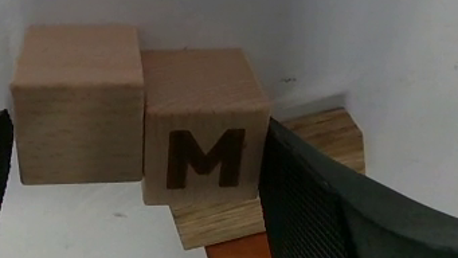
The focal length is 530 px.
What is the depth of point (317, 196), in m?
0.093
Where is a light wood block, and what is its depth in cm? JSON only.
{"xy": [77, 88], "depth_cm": 11.8}
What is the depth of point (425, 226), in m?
0.073
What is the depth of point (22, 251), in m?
0.182
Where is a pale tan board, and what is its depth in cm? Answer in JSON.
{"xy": [202, 223], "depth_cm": 16.2}
